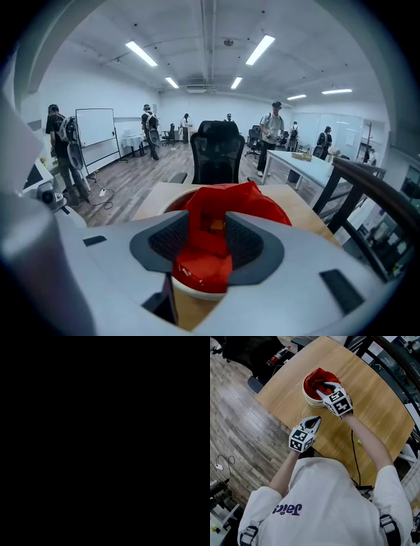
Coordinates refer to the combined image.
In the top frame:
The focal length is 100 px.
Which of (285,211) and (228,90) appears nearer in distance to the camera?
(285,211)

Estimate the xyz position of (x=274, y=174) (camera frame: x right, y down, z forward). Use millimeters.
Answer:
(1703, 258, 2256)

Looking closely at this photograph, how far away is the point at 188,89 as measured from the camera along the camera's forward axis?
429.2 centimetres

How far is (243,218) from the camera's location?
0.078 metres

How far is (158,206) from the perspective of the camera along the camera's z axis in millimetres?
372

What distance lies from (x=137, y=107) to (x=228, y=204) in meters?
4.988

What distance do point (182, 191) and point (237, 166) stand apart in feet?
2.044

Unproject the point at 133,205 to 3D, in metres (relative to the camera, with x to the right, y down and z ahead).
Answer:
(-1.136, 0.620, 1.255)

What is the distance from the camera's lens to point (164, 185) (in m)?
0.508

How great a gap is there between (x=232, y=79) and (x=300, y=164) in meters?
4.948

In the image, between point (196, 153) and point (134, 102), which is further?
point (134, 102)

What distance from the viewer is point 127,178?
6.216 ft

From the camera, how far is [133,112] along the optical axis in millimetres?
3132

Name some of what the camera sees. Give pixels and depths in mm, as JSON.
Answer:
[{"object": "black office chair", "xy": [216, 154], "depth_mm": 909}]

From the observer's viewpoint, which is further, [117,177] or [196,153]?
[117,177]

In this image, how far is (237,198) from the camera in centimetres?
17.0

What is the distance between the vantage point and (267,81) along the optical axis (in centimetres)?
335.4

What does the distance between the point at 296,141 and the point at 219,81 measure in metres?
4.765
